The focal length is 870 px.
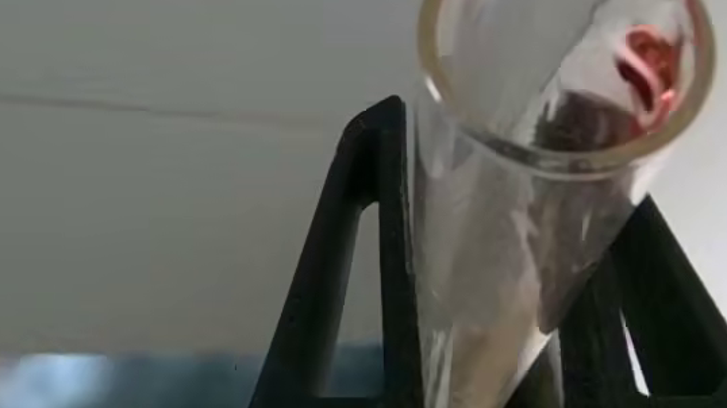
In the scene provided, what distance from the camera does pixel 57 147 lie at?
0.576 metres

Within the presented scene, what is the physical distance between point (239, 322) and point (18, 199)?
1.002 feet

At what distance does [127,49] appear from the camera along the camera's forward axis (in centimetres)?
50.2

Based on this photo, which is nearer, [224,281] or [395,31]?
[395,31]

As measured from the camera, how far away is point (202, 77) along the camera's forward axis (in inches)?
21.05

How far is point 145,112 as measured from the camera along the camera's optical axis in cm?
55.7

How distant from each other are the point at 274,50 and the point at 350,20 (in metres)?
0.050

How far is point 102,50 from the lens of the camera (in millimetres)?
499

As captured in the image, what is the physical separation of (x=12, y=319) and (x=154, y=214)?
0.223 metres

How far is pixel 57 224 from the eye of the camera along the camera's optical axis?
2.174ft

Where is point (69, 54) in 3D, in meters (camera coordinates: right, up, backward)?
(-0.166, 0.085, -0.498)

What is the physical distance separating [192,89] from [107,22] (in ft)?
0.259

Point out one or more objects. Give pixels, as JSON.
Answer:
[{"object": "empty clear test tube", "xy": [492, 247]}]

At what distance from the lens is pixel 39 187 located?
615 mm

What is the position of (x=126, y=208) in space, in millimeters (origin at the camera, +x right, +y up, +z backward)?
(-175, -3, -658)

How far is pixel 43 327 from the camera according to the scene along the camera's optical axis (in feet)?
2.709
